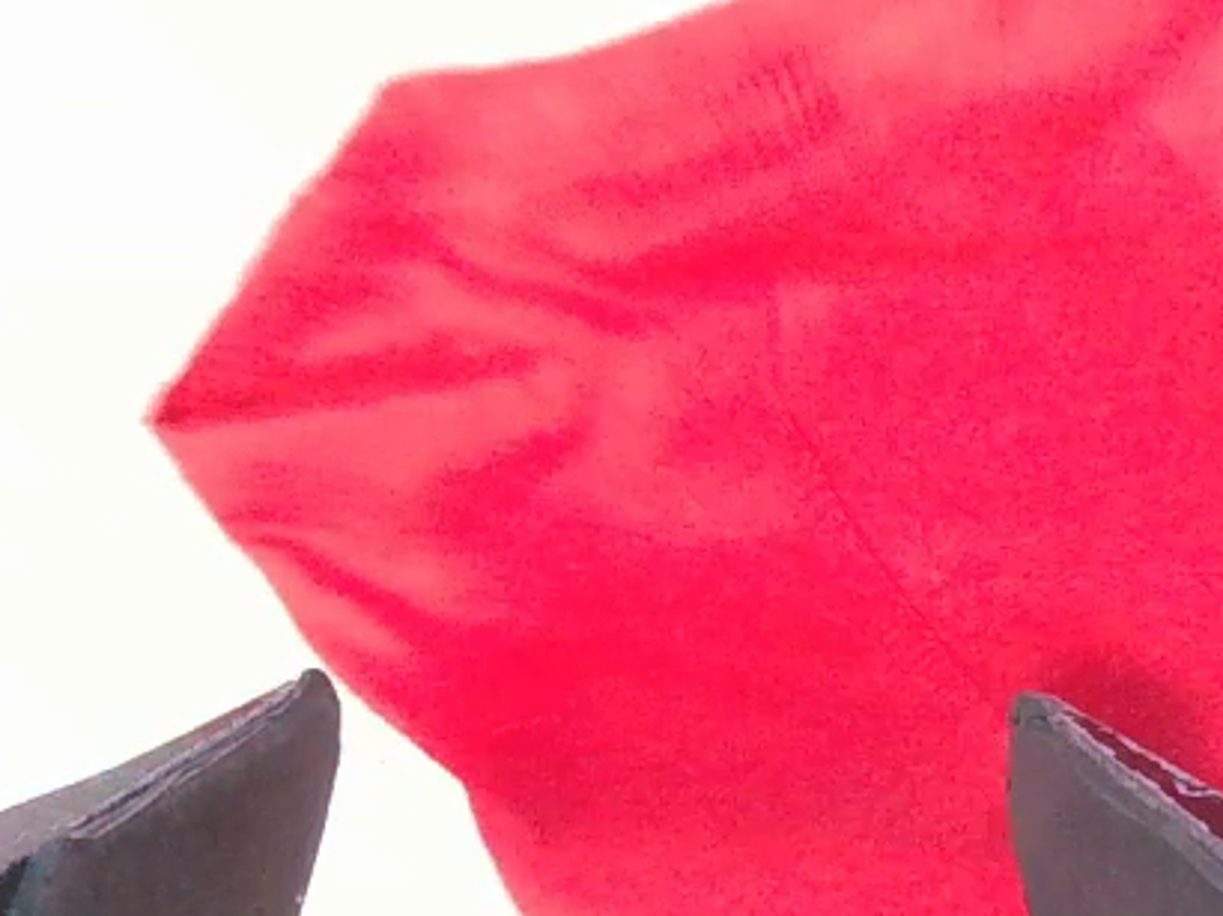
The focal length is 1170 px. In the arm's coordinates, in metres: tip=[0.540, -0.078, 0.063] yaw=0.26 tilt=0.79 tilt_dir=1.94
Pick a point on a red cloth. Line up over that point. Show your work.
Red cloth: pixel (1120, 293)
Going straight down, the gripper lands at: (703, 668)
Offset right in the picture: about 0.060 m
Offset up in the picture: about 0.057 m
Picture right, in the arm's axes = (cos(yaw), sin(yaw)) = (cos(0.26), sin(0.26)) = (0.966, 0.257)
Picture up, in the arm's axes = (-sin(yaw), cos(yaw)) = (-0.257, 0.966)
Move = offset right * picture right + offset up * picture up = 0.060 * (0.966, 0.257) + 0.057 * (-0.257, 0.966) = (0.043, 0.070) m
Goal = tip + move = (0.540, -0.078) + (0.043, 0.070) = (0.583, -0.008) m
Distance to move = sqrt(0.043^2 + 0.070^2) = 0.082 m
Lined up already (within 0.02 m)? 0.082 >= 0.02, so no
